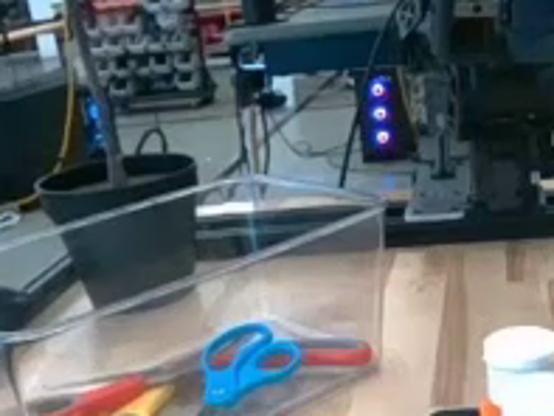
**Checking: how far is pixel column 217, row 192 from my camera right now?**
63.6 cm

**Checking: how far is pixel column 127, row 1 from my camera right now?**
547.7 cm

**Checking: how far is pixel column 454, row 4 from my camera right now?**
54.7 cm

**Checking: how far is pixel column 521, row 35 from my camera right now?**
53.6 cm

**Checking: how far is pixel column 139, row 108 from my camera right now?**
557.0 cm

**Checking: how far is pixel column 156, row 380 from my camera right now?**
44.1 cm

